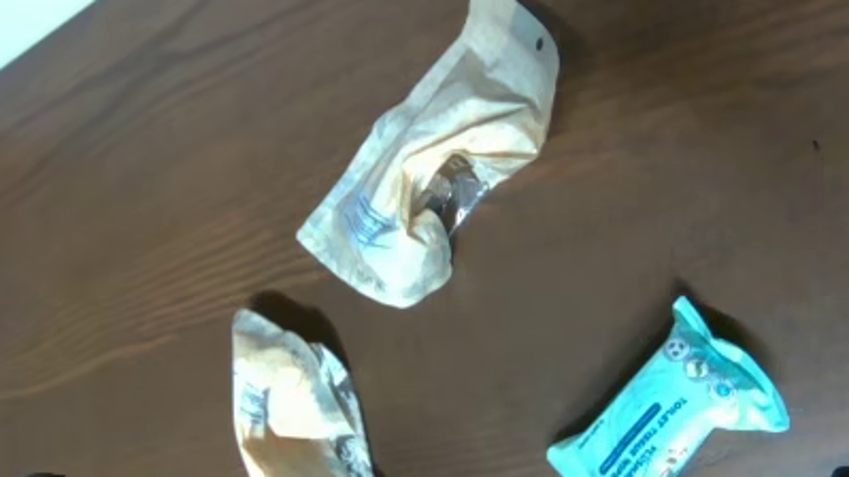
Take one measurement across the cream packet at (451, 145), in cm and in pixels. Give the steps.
Actual span ≈ 20.4 cm
Endpoints: (353, 284), (539, 22)
Apparent span = √((539 − 353)² + (284 − 22)²) = 321 px
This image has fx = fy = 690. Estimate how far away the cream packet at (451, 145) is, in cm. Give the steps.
Distance from the camera = focal length × actual span ÷ apparent span = 690 × 20.4 ÷ 321 = 43.9 cm
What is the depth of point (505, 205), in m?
0.455
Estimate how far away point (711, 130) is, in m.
0.401
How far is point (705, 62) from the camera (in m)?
0.406
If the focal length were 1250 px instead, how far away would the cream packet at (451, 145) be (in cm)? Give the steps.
Distance from the camera = focal length × actual span ÷ apparent span = 1250 × 20.4 ÷ 321 = 79.4 cm
